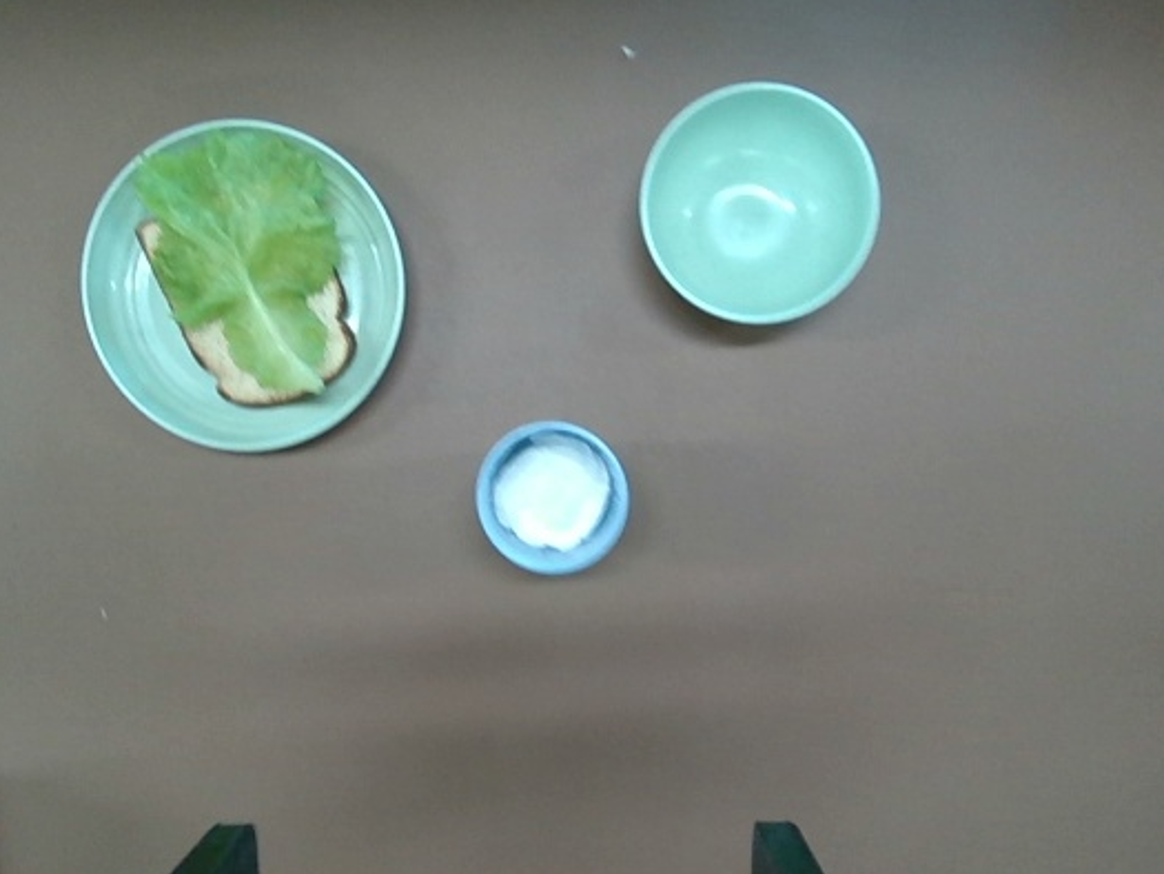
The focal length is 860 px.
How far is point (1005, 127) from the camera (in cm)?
53.4
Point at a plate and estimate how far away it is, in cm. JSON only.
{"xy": [143, 349], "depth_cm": 53.7}
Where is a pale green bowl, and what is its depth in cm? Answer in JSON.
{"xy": [759, 198], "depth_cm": 52.9}
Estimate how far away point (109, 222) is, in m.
0.524
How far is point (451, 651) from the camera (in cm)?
56.3
